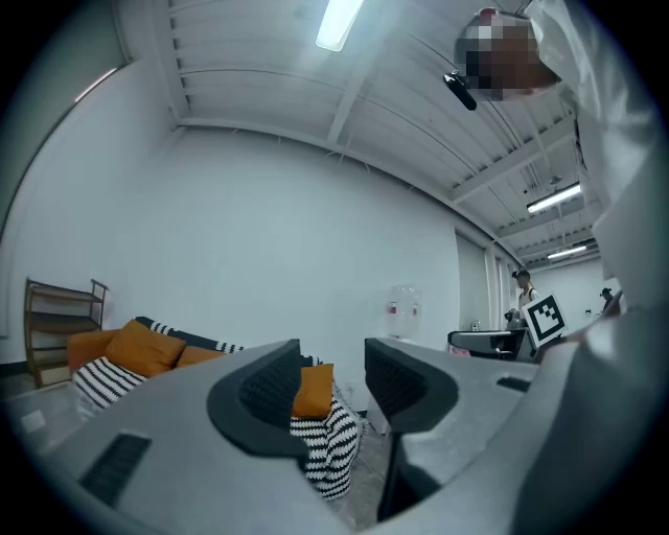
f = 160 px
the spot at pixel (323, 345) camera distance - 115.9 cm
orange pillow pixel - (312, 388)
